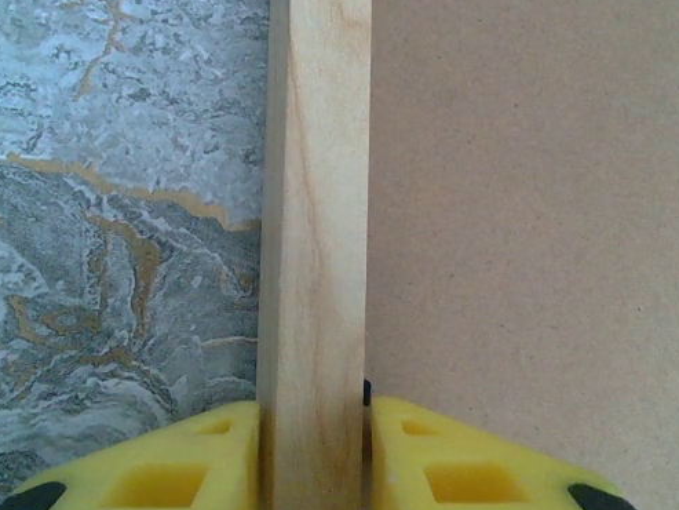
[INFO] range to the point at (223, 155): 0.098 metres
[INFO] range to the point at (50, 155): 0.087 metres
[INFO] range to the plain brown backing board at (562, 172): 0.122 metres
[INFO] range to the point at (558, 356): 0.121 metres
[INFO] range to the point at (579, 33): 0.125 metres
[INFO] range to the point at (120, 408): 0.091 metres
